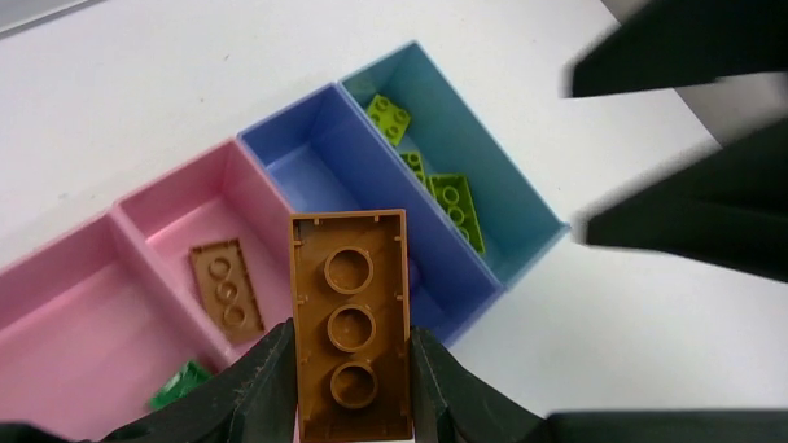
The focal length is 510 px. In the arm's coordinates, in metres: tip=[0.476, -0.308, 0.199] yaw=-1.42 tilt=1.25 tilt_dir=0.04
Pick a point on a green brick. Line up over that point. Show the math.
Green brick: pixel (449, 188)
Going straight down, the gripper lands at: (355, 336)
Error right in the picture ≈ 0.115 m
Error up in the picture ≈ 0.155 m
Picture right, in the arm's axes = (cos(yaw), sin(yaw)) = (cos(-1.42), sin(-1.42)) = (0.150, -0.989)
Picture up, in the arm's axes = (-sin(yaw), cos(yaw)) = (0.989, 0.150)
Move = error right × picture right + error up × picture up = 0.115 × (0.150, -0.989) + 0.155 × (0.989, 0.150) = (0.171, -0.090) m
Goal = tip + move = (0.476, -0.308) + (0.171, -0.090) = (0.647, -0.398) m
Length of the move = √(0.171² + (-0.090)²) = 0.193 m
Lined up before the move (within 0.02 m)? 0.193 ≥ 0.02, so no
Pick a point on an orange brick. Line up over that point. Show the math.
Orange brick: pixel (349, 257)
Going straight down, the gripper lands at: (355, 336)
Error right in the picture ≈ -0.006 m
Error up in the picture ≈ 0.018 m
Picture right, in the arm's axes = (cos(yaw), sin(yaw)) = (cos(-1.42), sin(-1.42)) = (0.150, -0.989)
Picture up, in the arm's axes = (-sin(yaw), cos(yaw)) = (0.989, 0.150)
Move = error right × picture right + error up × picture up = -0.006 × (0.150, -0.989) + 0.018 × (0.989, 0.150) = (0.017, 0.009) m
Goal = tip + move = (0.476, -0.308) + (0.017, 0.009) = (0.493, -0.299) m
Length of the move = √(0.017² + 0.009²) = 0.019 m
Lined up before the move (within 0.02 m)? 0.019 < 0.02, so yes
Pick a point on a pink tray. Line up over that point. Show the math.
Pink tray: pixel (75, 334)
Going straight down, the gripper lands at: (355, 336)
Error right in the picture ≈ -0.113 m
Error up in the picture ≈ 0.034 m
Picture right, in the arm's axes = (cos(yaw), sin(yaw)) = (cos(-1.42), sin(-1.42)) = (0.150, -0.989)
Picture up, in the arm's axes = (-sin(yaw), cos(yaw)) = (0.989, 0.150)
Move = error right × picture right + error up × picture up = -0.113 × (0.150, -0.989) + 0.034 × (0.989, 0.150) = (0.017, 0.117) m
Goal = tip + move = (0.476, -0.308) + (0.017, 0.117) = (0.493, -0.191) m
Length of the move = √(0.017² + 0.117²) = 0.118 m
Lined up before the move (within 0.02 m)? 0.118 ≥ 0.02, so no
